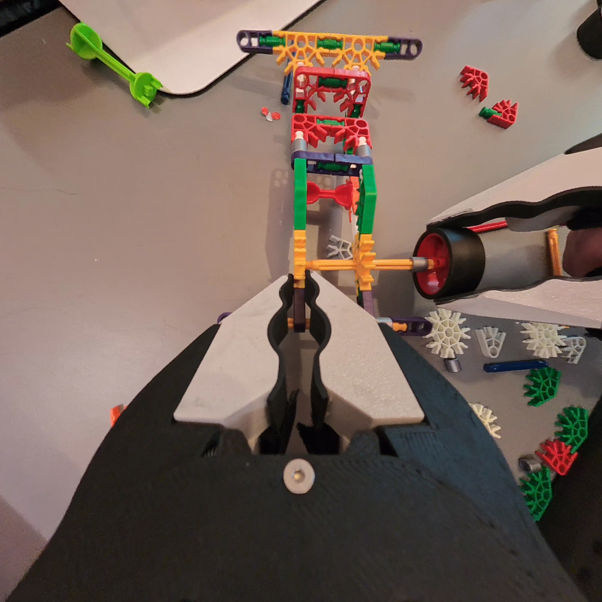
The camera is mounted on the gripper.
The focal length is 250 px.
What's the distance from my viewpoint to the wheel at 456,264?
approximately 0.134 m
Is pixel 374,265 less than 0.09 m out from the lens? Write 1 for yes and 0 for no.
0
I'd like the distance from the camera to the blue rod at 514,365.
approximately 0.197 m
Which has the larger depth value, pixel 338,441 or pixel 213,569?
pixel 338,441
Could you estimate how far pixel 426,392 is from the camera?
approximately 0.069 m
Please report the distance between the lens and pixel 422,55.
approximately 0.224 m
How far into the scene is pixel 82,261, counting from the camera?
approximately 0.158 m
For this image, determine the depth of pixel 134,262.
approximately 0.163 m
